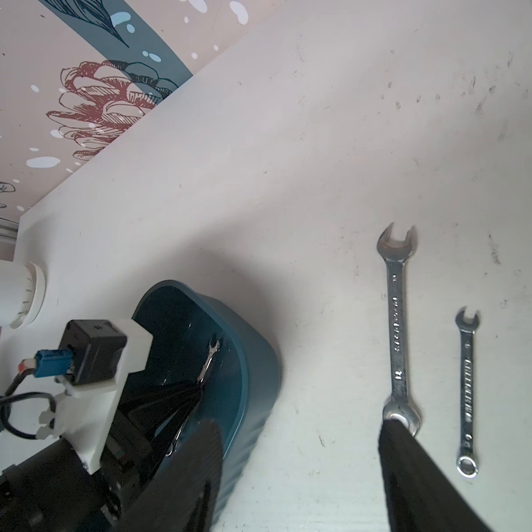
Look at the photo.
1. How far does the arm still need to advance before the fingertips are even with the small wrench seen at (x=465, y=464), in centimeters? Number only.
5.8
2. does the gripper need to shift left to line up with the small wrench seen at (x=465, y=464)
nope
